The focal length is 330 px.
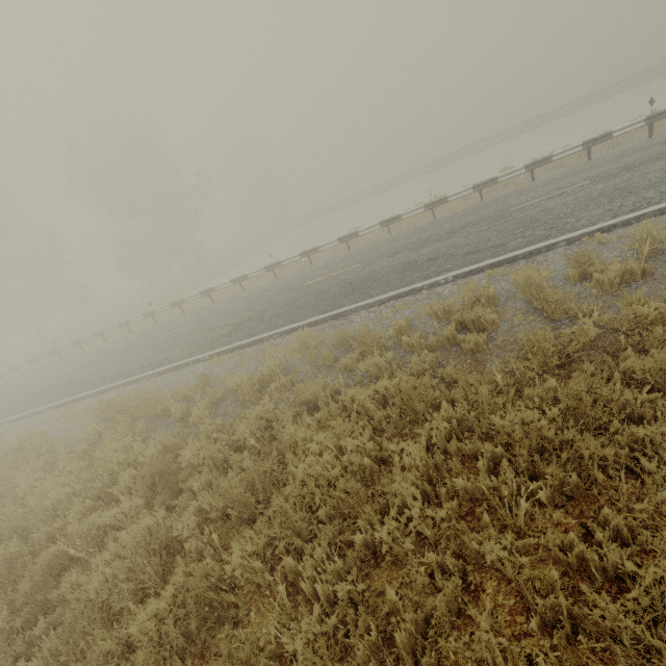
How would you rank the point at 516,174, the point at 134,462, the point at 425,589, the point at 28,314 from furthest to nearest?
the point at 28,314
the point at 516,174
the point at 134,462
the point at 425,589

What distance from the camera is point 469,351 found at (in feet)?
17.7

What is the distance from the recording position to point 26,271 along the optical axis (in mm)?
33625

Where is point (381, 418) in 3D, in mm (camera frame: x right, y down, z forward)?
(720, 1277, 4953)

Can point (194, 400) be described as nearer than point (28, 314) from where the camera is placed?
Yes

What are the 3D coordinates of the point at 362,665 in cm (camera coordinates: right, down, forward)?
(22, 251, 251)

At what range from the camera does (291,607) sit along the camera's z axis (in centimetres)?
330

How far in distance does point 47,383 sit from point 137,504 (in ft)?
48.9

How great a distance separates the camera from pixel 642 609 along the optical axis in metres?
2.37

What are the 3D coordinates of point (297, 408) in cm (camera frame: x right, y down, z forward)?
(-66, 138, 609)

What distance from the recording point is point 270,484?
461 centimetres

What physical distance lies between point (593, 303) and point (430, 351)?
2.63 meters

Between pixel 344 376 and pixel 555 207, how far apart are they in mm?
7873

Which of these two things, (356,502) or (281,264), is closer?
(356,502)

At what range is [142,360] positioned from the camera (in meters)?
12.6

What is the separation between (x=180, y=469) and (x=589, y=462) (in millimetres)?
6028

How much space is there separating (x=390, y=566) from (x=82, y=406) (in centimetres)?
1217

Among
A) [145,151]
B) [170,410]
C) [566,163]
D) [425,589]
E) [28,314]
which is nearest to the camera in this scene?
[425,589]

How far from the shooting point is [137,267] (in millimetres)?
34375

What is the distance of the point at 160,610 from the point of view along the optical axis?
11.1 feet

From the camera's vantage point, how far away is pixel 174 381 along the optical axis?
988 centimetres

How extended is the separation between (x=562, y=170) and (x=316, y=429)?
15.5 m
